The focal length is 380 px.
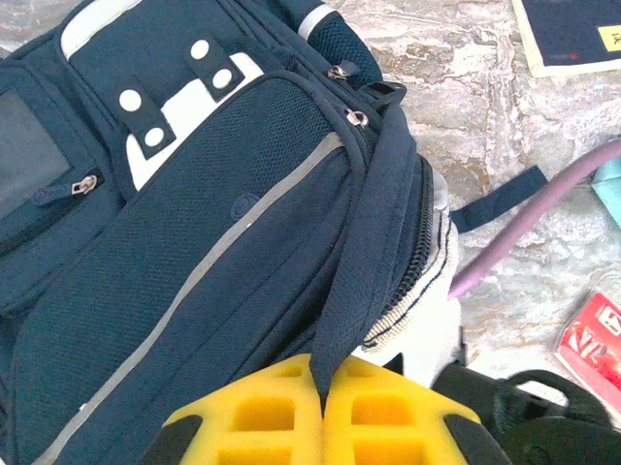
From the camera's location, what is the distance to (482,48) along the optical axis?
1.279 ft

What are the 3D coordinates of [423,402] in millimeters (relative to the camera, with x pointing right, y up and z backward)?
(19, -30, -66)

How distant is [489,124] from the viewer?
0.375m

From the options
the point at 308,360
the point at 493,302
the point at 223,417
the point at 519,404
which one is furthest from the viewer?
the point at 493,302

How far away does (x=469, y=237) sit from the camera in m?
0.353

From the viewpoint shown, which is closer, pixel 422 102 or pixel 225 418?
pixel 225 418

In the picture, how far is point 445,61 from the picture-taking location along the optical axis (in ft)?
1.259

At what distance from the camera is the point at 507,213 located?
36.0 centimetres

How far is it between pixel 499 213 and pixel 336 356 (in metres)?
0.332

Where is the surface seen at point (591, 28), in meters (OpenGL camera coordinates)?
(0.286, 0.212, -0.391)

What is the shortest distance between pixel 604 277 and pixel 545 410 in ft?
0.838

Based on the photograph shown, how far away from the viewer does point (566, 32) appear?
1.267 ft

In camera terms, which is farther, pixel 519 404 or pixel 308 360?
pixel 519 404

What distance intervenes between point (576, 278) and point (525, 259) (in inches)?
2.09

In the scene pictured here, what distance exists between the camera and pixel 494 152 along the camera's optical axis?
1.216ft

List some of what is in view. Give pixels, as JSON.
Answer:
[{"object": "student bag", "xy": [193, 242]}]

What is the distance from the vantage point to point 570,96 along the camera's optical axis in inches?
15.30

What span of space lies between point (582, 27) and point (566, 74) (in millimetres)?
51
